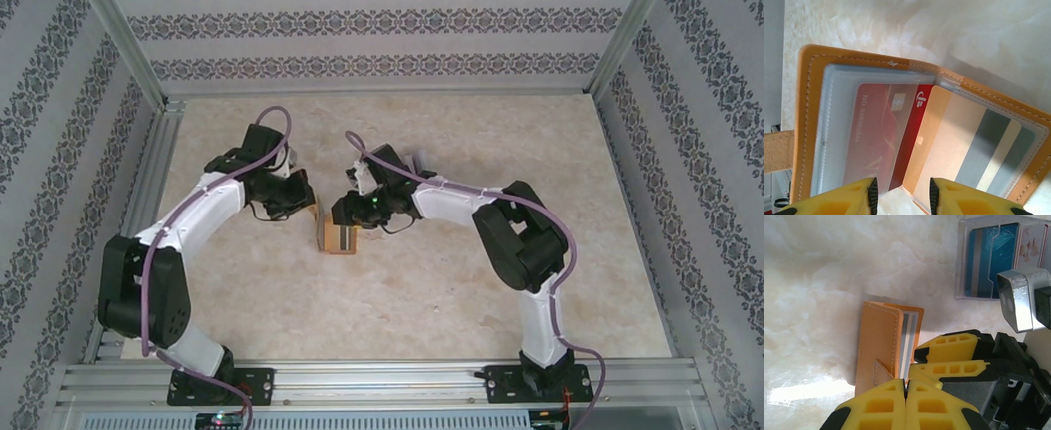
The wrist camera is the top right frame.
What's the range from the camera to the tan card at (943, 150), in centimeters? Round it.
around 13 centimeters
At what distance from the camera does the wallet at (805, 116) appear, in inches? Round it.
around 3 inches
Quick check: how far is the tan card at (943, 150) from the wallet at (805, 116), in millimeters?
around 86 millimeters
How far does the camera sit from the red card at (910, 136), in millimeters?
around 136 millimeters
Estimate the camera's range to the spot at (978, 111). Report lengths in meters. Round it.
around 0.11 meters
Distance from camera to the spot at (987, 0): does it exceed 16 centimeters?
no
